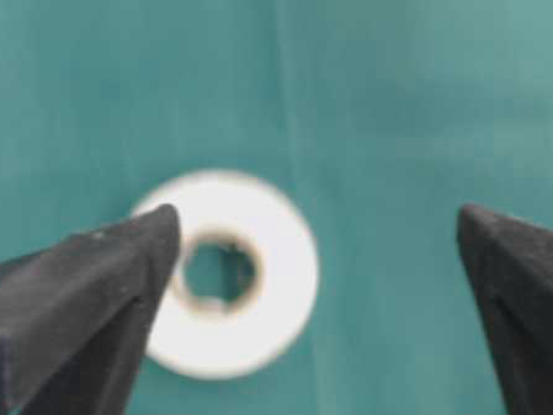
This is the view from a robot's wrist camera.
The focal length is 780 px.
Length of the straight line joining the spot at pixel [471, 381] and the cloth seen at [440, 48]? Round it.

14 cm

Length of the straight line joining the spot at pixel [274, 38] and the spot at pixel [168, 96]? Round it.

5 cm

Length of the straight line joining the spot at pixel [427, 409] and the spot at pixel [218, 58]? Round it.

17 cm

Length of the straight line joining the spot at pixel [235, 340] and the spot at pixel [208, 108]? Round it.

10 cm

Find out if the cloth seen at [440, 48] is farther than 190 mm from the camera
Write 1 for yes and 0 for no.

1

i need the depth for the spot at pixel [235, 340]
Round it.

30 cm

